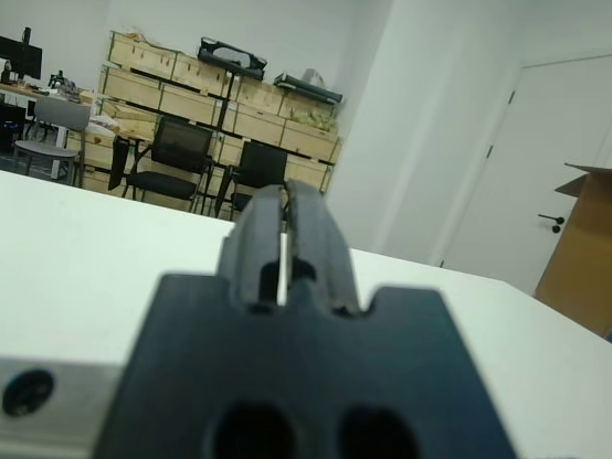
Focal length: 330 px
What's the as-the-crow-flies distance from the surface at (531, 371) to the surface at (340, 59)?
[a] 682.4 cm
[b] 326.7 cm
b
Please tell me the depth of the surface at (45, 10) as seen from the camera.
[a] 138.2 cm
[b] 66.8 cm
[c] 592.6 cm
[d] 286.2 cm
d
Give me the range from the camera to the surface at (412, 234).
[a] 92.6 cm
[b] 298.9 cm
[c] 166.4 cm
b
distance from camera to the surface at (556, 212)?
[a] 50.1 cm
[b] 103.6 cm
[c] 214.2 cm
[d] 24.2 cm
c
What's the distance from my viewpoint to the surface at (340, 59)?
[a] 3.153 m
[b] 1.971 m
a
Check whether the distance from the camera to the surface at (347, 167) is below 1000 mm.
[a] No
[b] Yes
a
